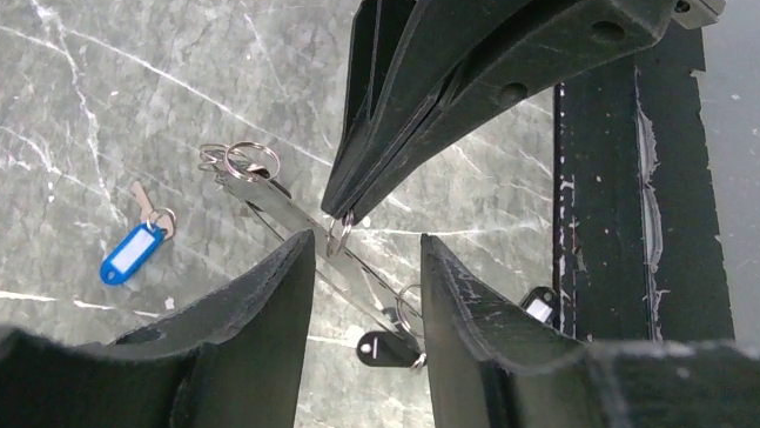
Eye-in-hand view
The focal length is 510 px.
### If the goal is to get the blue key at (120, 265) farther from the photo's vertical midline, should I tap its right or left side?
right

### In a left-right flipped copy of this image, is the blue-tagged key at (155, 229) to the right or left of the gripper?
right

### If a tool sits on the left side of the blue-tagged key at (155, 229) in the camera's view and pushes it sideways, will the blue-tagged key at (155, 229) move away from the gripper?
no

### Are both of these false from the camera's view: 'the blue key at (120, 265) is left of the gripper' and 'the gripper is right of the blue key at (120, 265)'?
no

